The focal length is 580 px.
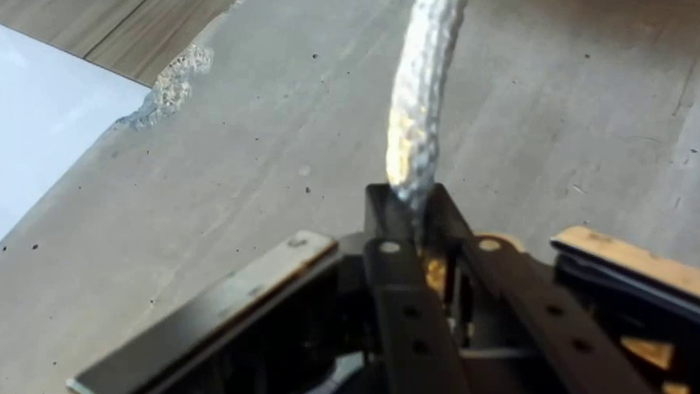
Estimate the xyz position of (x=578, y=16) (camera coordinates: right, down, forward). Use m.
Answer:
(0.274, -0.219, 0.705)

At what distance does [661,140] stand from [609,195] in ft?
0.287

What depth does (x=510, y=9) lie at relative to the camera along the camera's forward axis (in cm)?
72.8

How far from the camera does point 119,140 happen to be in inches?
27.43

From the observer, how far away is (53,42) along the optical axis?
1.889 metres

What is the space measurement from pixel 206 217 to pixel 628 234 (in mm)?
414

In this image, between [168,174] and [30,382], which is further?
[168,174]

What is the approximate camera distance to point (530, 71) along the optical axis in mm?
670

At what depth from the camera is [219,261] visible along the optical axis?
587 mm

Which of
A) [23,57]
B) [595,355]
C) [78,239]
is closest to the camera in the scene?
[595,355]

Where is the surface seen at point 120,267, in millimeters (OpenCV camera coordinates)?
(-242, 74, 599)

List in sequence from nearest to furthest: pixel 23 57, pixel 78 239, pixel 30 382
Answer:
pixel 30 382 → pixel 78 239 → pixel 23 57

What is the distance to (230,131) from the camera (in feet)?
2.241

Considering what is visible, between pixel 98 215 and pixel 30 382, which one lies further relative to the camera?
pixel 98 215

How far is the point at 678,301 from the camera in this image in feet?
0.386

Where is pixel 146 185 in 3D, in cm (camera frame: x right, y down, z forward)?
(-23.5, -1.3, 65.4)

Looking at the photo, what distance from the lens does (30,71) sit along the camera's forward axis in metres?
1.822

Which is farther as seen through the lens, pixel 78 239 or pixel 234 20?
pixel 234 20

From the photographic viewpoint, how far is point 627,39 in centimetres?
67.6

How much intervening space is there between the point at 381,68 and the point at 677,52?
0.326m

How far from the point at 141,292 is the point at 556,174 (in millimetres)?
434

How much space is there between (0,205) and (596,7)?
1513mm

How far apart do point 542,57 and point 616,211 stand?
0.695ft
